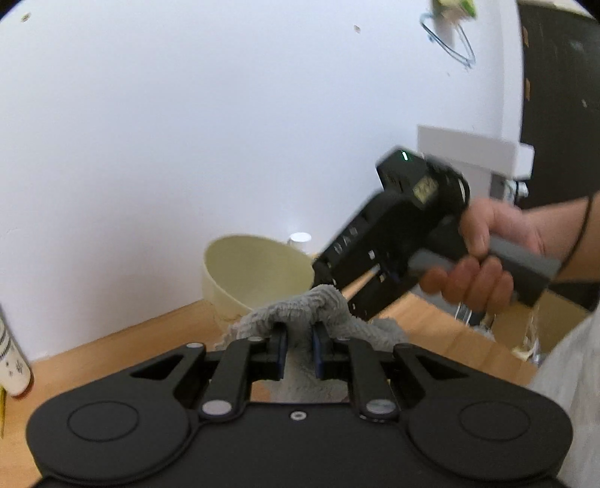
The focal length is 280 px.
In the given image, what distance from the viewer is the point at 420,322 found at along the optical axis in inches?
16.91

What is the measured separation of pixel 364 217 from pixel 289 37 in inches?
16.14

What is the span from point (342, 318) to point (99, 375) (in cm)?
39.5

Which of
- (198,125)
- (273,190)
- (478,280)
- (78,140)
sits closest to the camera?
(478,280)

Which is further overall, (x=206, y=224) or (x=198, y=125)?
(x=206, y=224)

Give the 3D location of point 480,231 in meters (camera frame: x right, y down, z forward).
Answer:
(0.114, -0.015, 0.150)

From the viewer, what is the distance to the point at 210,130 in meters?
0.386

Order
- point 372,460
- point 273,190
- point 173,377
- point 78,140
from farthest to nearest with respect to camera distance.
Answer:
1. point 273,190
2. point 78,140
3. point 173,377
4. point 372,460

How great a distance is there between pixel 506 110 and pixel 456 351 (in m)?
1.441

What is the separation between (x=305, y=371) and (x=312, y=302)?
33 millimetres

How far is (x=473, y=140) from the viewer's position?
0.423 meters

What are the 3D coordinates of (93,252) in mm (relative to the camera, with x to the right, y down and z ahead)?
(-314, -4, 341)

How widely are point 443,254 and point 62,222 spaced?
45.8cm

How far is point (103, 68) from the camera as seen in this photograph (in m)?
0.242

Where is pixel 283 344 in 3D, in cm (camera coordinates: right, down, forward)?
(-0.7, 3.5, 10.7)

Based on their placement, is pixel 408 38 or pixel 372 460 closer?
pixel 372 460

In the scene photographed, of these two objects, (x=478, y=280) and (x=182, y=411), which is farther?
(x=478, y=280)

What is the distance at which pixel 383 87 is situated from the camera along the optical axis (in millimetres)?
550

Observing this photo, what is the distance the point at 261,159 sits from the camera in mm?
462

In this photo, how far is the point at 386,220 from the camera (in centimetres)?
17.8

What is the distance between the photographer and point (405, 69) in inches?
22.24

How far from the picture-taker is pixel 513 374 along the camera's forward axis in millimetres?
303
